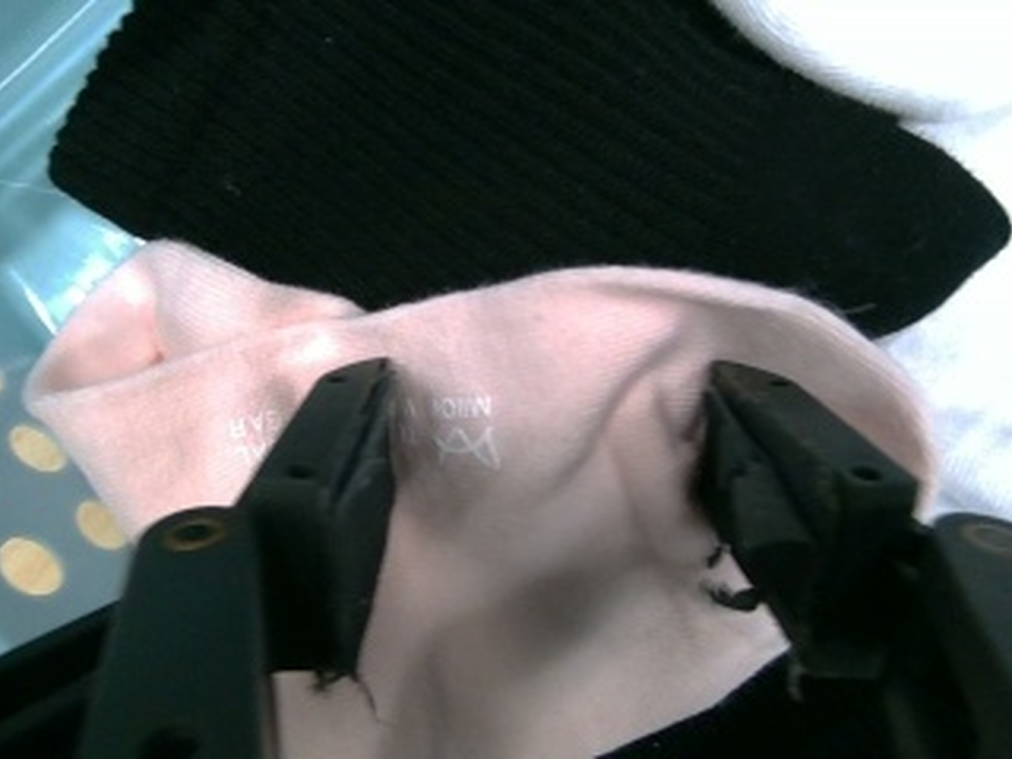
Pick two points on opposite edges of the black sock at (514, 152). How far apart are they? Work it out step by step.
Real size ≈ 14.0 cm
Edge pixels: (60, 127), (976, 179)
Size in the image = sqrt((976 - 60)^2 + (179 - 127)^2) = 917 px
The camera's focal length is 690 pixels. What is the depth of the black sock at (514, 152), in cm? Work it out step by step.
Depth = focal length * real size / size in the image = 690 * 14.0 / 917 = 10.5 cm
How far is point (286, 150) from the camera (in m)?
0.11
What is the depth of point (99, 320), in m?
0.10
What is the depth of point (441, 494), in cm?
9.1
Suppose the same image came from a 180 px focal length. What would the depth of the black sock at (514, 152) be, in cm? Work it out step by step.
Depth = focal length * real size / size in the image = 180 * 14.0 / 917 = 2.7 cm
